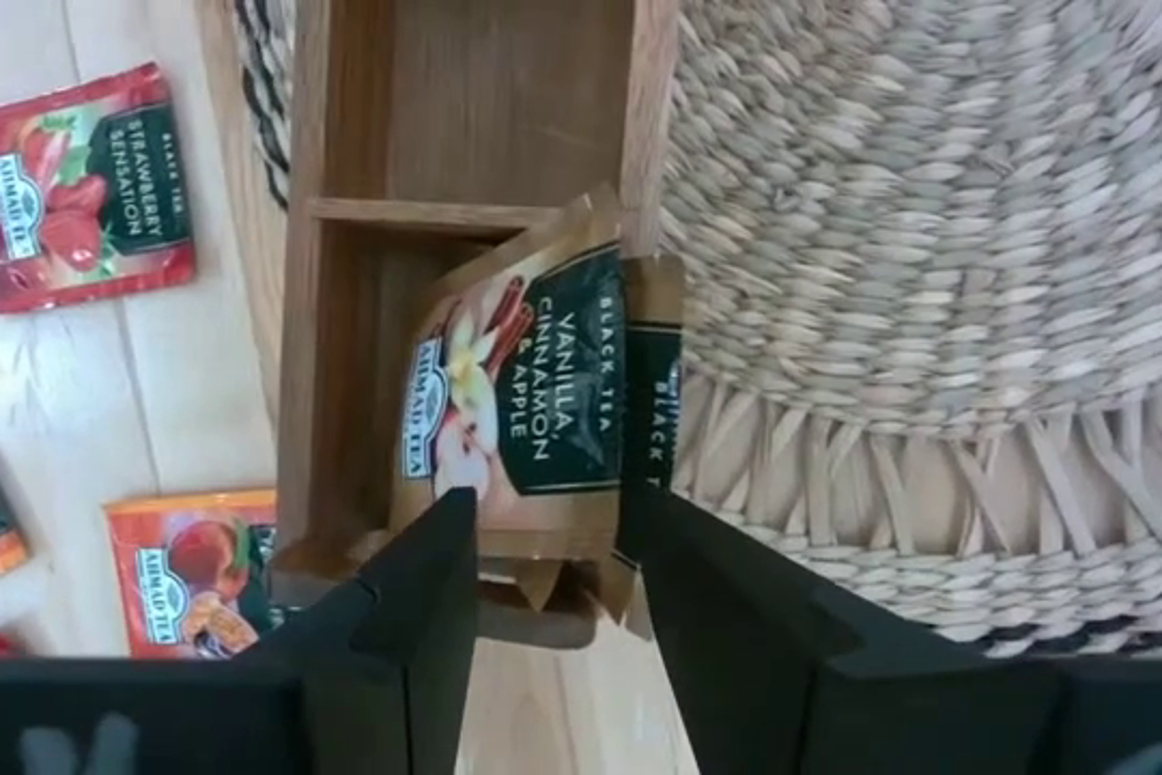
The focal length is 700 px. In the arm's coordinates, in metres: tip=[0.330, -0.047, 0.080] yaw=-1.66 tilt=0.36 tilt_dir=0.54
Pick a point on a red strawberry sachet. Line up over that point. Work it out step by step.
Red strawberry sachet: pixel (76, 168)
Going straight down, the gripper lands at: (564, 504)
Gap right in the image ≈ -0.162 m
Gap up in the image ≈ 0.081 m
Image right, in the arm's axes = (cos(yaw), sin(yaw)) = (cos(-1.66), sin(-1.66)) = (-0.089, -0.996)
Image up, in the arm's axes = (-sin(yaw), cos(yaw)) = (0.996, -0.089)
Move = gap right × image right + gap up × image up = -0.162 × (-0.089, -0.996) + 0.081 × (0.996, -0.089) = (0.095, 0.154) m
Goal = tip + move = (0.330, -0.047) + (0.095, 0.154) = (0.425, 0.107) m
Length of the move = √(0.095² + 0.154²) = 0.181 m
Lined up to begin with (within 0.02 m)? 0.181 ≥ 0.02, so no
